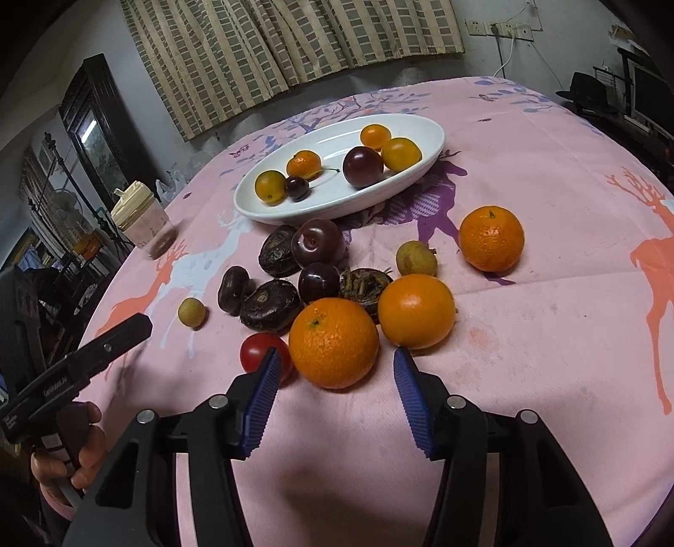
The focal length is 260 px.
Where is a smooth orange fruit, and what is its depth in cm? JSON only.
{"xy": [415, 310], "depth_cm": 11.4}
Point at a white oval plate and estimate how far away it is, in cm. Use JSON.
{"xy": [331, 137], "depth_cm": 35.4}
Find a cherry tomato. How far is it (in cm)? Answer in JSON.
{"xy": [253, 348], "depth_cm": 13.5}
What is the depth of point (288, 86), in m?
0.83
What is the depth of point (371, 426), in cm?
11.1
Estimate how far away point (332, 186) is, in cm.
26.8
